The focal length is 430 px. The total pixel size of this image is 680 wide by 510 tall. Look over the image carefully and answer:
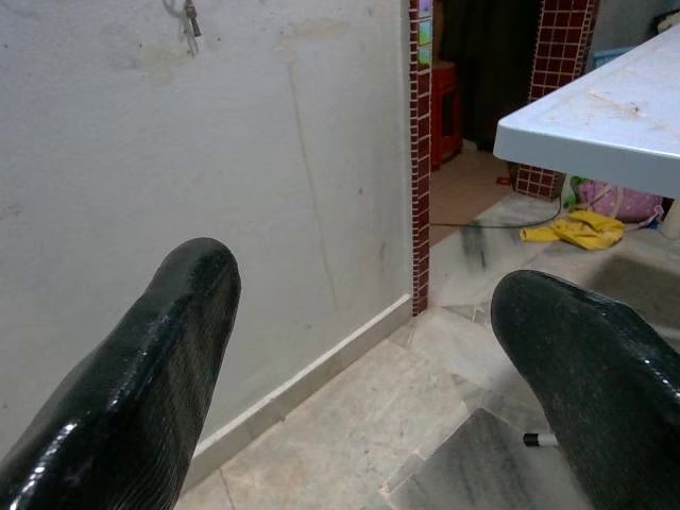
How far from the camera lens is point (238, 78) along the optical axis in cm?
69.8

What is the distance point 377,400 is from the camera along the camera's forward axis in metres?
1.059

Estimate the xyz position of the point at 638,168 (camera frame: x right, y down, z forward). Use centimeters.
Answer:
(29.6, -8.4, 43.0)

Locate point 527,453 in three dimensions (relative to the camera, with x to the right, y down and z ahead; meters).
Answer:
(0.394, 0.430, 0.917)

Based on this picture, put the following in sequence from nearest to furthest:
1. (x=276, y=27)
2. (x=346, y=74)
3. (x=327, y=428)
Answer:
(x=276, y=27) < (x=346, y=74) < (x=327, y=428)

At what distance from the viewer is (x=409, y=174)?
1056 millimetres

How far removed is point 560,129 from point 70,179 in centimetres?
62.6

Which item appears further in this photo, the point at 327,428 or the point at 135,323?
the point at 327,428

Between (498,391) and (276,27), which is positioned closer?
(276,27)

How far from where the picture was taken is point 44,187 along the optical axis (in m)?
0.566

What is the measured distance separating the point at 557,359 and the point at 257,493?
0.968 m

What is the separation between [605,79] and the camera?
64.8 centimetres

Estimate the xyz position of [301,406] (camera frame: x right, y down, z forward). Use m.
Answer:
(-0.104, 0.380, 1.063)

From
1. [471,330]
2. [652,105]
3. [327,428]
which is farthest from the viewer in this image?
[471,330]

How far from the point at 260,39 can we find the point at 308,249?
1.348ft

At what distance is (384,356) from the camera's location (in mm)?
1175

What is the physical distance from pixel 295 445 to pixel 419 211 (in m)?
0.636

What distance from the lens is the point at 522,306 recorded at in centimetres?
9.4

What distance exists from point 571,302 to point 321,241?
0.871 m

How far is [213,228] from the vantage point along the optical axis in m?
0.756

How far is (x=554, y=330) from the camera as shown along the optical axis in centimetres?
8.3

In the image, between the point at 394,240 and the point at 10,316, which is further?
the point at 394,240

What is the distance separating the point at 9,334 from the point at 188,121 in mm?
394
